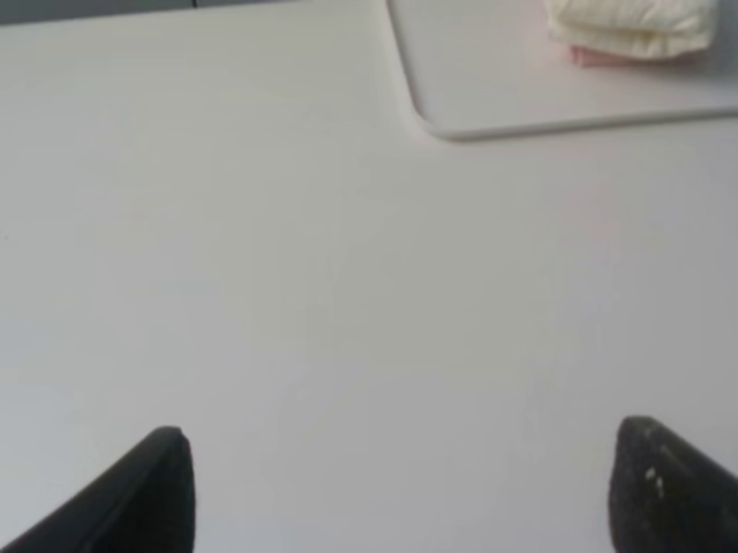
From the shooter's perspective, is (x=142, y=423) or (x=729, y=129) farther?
(x=729, y=129)

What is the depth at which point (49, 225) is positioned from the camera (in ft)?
1.55

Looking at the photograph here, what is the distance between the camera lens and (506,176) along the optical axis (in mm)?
512

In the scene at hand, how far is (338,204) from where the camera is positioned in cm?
49.2

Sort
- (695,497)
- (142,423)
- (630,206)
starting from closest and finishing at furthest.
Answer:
(695,497)
(142,423)
(630,206)

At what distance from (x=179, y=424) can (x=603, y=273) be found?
0.28 m

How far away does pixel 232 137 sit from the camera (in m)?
0.53

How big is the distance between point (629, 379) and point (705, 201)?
16.8cm

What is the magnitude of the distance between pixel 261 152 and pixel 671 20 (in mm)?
336

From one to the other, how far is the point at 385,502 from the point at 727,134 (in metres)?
0.40

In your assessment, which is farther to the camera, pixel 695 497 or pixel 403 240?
pixel 403 240

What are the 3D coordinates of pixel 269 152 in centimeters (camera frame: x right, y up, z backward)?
(-7.3, 8.9, -52.1)

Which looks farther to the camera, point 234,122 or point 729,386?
point 234,122

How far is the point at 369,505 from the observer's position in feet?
1.20

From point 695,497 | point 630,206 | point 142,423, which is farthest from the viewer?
point 630,206

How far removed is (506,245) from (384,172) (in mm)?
106

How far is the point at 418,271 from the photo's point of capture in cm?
45.7

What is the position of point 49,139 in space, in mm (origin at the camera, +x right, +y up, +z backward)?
(-234, 98, -520)

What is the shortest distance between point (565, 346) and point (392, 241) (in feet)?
0.43

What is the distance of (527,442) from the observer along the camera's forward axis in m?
0.39

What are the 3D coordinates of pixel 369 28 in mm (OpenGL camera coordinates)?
(1, 214, -615)

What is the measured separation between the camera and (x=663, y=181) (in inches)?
20.29

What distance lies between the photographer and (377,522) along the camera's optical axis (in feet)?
1.18
